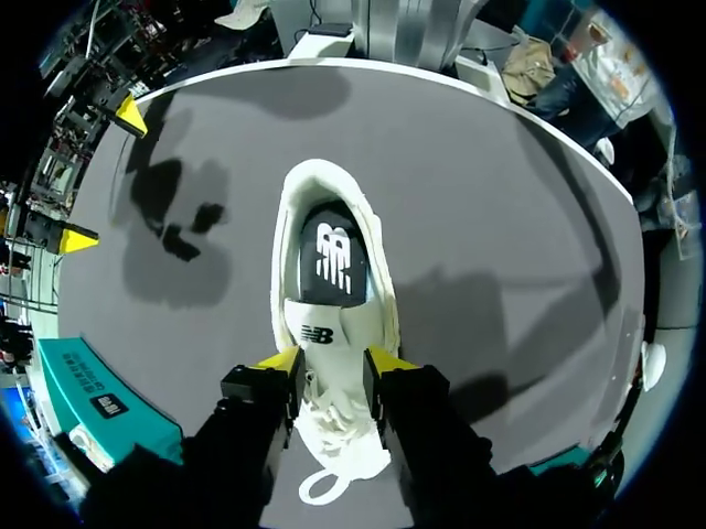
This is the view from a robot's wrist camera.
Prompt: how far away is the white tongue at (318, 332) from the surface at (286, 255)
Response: 6.3 cm

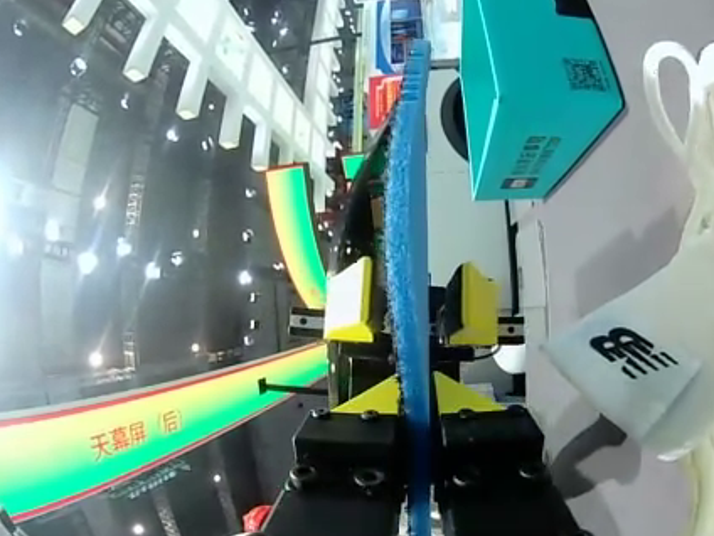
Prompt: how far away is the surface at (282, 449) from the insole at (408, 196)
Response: 740.9 cm

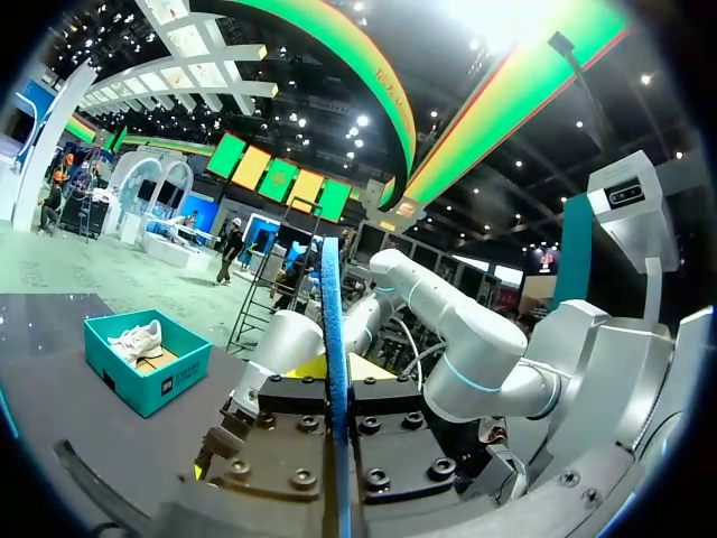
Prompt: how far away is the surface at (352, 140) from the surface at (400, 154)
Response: 153.8 cm

